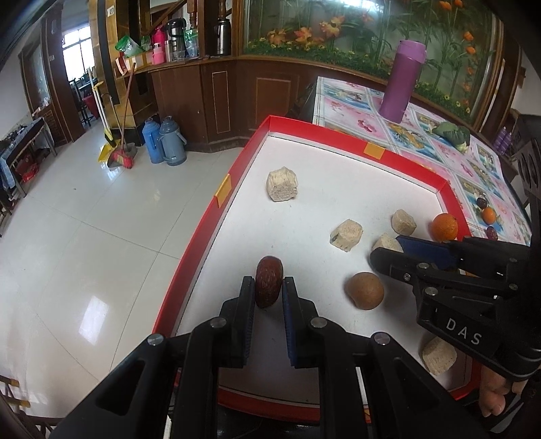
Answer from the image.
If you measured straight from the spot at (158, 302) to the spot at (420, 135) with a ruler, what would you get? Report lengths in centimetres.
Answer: 115.3
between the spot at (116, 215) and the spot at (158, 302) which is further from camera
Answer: spot at (116, 215)
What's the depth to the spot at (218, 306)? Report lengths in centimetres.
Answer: 12.1
